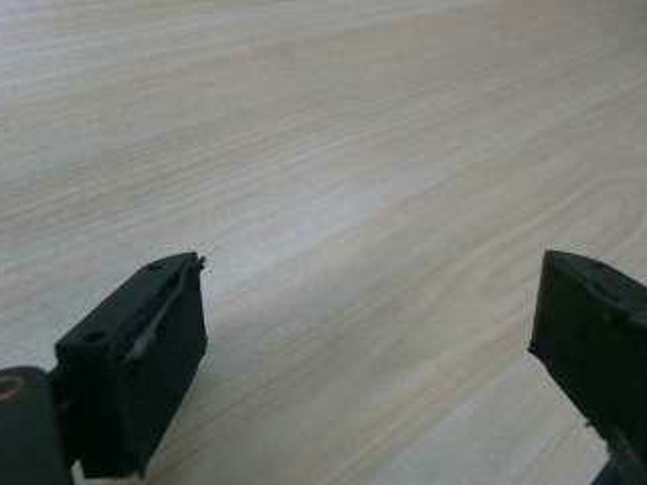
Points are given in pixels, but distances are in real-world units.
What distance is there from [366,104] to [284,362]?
0.360ft

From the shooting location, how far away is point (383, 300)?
142mm

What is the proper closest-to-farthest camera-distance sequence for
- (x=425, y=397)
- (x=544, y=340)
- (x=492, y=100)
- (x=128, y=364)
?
(x=128, y=364), (x=544, y=340), (x=425, y=397), (x=492, y=100)

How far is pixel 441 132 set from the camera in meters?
0.186

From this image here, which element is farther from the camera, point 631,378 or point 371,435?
point 371,435

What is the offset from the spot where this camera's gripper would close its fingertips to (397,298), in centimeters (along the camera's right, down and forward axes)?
(1.2, 1.1, 3.1)

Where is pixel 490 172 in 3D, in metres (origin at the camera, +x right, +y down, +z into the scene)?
(0.071, -0.030, 0.185)

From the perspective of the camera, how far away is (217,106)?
15.5 cm

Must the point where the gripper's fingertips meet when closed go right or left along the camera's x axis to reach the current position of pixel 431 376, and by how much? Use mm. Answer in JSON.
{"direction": "right", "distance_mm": 21}

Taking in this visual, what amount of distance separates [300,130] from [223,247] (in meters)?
0.056

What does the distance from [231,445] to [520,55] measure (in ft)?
0.767

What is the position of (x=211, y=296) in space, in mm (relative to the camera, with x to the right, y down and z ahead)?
(-32, 15, 126)

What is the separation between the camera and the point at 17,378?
0.062 meters

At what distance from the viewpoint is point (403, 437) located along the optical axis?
0.125m

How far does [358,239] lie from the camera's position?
0.149 metres

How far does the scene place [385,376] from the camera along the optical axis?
131 mm

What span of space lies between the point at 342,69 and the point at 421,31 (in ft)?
0.193

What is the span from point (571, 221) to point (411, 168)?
0.078 m

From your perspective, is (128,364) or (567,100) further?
(567,100)

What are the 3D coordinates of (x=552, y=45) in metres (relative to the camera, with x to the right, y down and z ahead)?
(0.133, -0.114, 0.249)

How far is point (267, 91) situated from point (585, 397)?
0.457 feet

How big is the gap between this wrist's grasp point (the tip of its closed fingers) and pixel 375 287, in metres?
0.031

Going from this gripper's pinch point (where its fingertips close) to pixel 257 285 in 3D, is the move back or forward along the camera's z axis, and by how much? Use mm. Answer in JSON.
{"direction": "forward", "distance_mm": 18}

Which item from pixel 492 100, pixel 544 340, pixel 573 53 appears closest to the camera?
pixel 544 340

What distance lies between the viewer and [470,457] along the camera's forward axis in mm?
128

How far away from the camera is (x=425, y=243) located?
15.8cm

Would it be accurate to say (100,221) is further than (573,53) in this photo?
No
